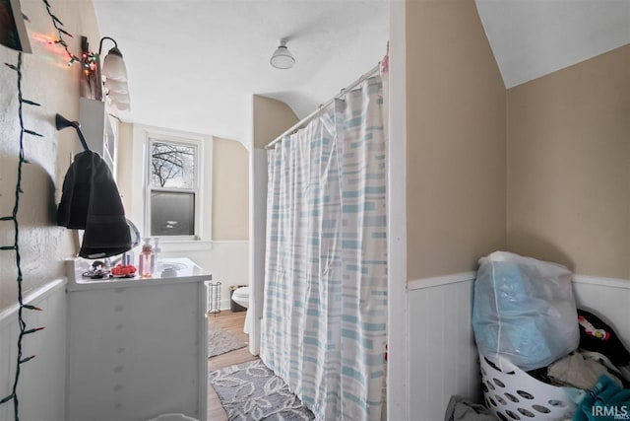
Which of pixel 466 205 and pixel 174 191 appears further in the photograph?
pixel 174 191

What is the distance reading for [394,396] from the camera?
3.40ft

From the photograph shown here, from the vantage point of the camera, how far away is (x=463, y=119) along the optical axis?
123 cm

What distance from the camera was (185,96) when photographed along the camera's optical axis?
2.52 meters

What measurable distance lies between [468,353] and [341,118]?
126 centimetres

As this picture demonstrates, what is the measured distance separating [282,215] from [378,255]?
3.20 feet

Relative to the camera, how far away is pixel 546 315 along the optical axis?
104 cm

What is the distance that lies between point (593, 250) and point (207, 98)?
9.14ft

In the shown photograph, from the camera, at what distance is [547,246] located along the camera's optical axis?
127 cm

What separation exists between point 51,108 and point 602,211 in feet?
6.49

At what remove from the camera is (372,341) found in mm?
1308

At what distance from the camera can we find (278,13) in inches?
59.0

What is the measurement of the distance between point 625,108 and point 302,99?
195 centimetres

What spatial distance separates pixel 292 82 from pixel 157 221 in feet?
7.55

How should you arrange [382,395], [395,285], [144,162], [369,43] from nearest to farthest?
[395,285] → [382,395] → [369,43] → [144,162]

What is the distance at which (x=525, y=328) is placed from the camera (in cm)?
103

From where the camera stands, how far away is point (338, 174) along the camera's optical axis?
1589 millimetres

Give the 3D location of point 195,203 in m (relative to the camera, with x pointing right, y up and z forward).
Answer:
(-1.49, 0.09, 3.54)

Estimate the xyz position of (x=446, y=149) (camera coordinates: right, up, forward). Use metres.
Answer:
(0.54, 0.25, 1.16)

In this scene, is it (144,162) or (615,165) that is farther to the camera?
(144,162)

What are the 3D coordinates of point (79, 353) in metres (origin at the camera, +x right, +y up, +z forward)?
(-0.91, -0.55, 1.09)

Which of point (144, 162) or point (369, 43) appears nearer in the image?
point (369, 43)

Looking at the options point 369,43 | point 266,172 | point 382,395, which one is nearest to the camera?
point 382,395
